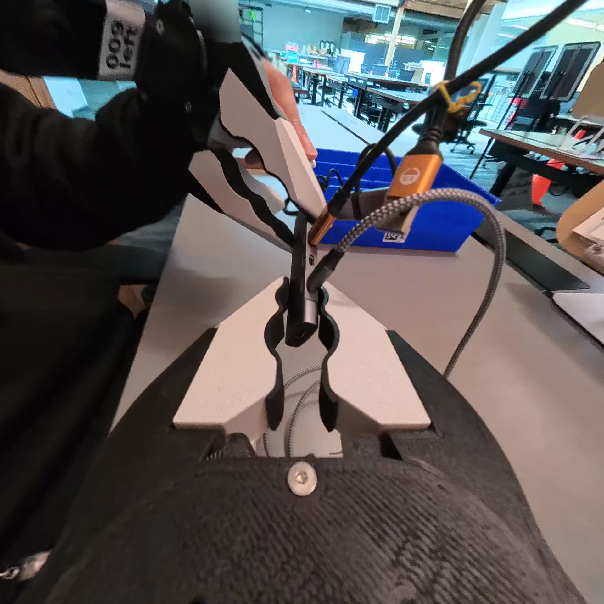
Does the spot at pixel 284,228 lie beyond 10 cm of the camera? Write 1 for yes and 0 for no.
1
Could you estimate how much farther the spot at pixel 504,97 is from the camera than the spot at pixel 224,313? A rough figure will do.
378 cm
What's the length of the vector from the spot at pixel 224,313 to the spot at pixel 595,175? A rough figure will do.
204 cm
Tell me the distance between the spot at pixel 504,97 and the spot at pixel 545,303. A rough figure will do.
574 cm
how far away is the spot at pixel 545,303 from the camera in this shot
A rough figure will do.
39 cm
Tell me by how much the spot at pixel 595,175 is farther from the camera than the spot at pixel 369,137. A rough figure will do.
27 cm
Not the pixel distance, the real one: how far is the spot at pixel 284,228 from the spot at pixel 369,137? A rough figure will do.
113 cm
